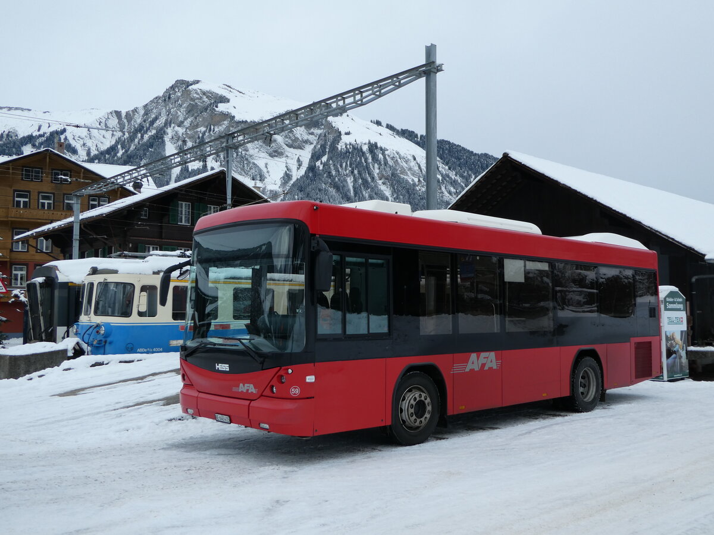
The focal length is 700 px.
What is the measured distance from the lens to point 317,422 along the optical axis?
24.1 feet

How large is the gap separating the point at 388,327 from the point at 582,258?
191 inches

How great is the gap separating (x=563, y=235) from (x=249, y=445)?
1994 centimetres

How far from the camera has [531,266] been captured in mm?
10523

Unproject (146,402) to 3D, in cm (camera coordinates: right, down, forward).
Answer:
(-353, 226, 1184)

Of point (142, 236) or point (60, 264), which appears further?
point (142, 236)

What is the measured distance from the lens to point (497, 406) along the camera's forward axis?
31.7 feet

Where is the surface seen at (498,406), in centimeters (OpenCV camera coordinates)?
(196, 192, 974)

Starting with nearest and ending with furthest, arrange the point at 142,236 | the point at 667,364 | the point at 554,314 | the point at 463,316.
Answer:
1. the point at 463,316
2. the point at 554,314
3. the point at 667,364
4. the point at 142,236

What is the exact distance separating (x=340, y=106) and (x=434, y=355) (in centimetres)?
1141

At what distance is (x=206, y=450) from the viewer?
27.0 feet

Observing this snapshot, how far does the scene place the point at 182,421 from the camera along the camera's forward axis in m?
10.0

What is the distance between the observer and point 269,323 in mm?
7426

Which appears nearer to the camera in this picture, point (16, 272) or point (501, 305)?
point (501, 305)

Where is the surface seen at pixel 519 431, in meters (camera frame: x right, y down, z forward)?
(2.20, 2.23, 9.56)

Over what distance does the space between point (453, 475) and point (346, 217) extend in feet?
9.75

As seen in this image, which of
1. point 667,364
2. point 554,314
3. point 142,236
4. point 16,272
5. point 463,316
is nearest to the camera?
point 463,316

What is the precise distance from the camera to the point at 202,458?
7.73 m

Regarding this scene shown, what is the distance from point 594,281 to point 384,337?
208 inches

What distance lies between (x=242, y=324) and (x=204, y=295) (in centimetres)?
84

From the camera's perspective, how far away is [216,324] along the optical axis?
802cm

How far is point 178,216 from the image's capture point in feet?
142

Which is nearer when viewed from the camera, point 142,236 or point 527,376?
point 527,376
